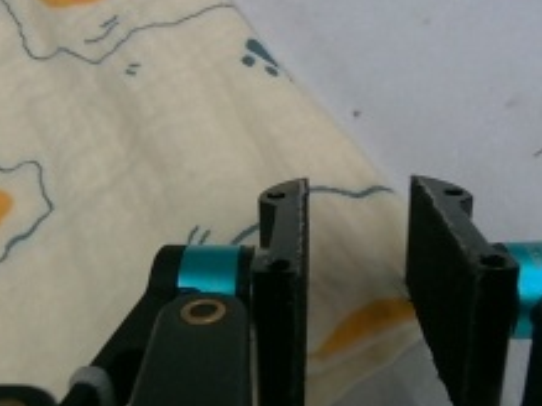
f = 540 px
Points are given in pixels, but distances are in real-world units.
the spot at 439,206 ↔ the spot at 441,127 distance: 5.1 centimetres
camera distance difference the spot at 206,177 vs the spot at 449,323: 3.8 centimetres
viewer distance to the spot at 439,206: 8.3 centimetres
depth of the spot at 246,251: 8.0 centimetres
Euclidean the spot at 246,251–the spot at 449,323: 3.1 centimetres
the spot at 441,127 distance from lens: 12.8 centimetres
